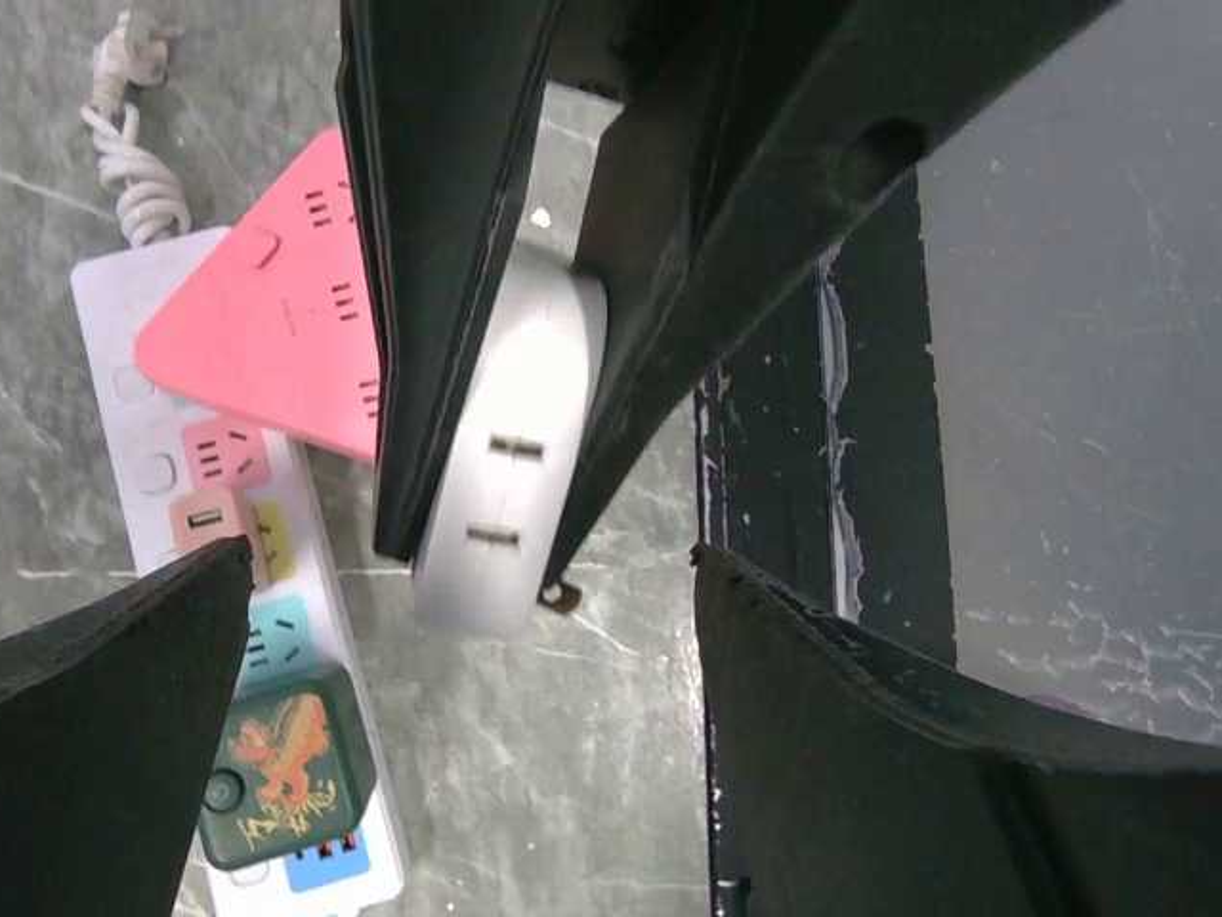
Operator: If the aim is to nudge the orange dragon so it ends up further from the white adapter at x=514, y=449, should the gripper contact the orange dragon on its left or right side from the camera's perspective?
Robot: right
Operator: The gripper is over the orange dragon and must go to the white adapter. Which way across the image should it move, right or left?
Robot: right
Operator: If the power strip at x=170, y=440 were dragged vertically to the bottom of the photo, would the bottom-right quarter contain it?
Robot: no
Operator: Which way, left or right, should the robot turn its wrist to bring the power strip to the middle of the picture?
Robot: left
